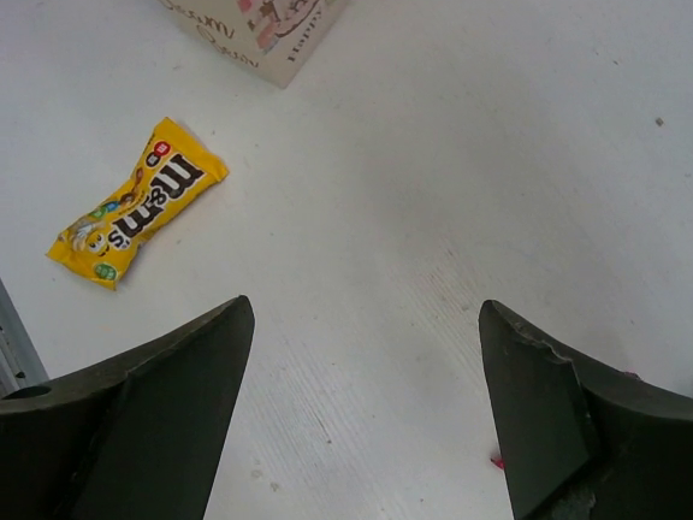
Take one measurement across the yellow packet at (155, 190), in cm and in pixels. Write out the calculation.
Real size: about 12.6 cm
Edge pixels: (80, 275), (198, 143)
Apparent size = sqrt((198 - 80)^2 + (275 - 143)^2) = 177 px
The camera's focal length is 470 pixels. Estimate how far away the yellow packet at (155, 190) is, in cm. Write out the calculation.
Distance = focal length * real size / apparent size = 470 * 12.6 / 177 = 33.5 cm
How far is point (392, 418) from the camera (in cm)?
32.0
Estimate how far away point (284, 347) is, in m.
0.334
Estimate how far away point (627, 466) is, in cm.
6.0
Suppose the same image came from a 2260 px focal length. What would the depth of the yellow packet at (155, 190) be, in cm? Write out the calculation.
Distance = focal length * real size / apparent size = 2260 * 12.6 / 177 = 160.9 cm
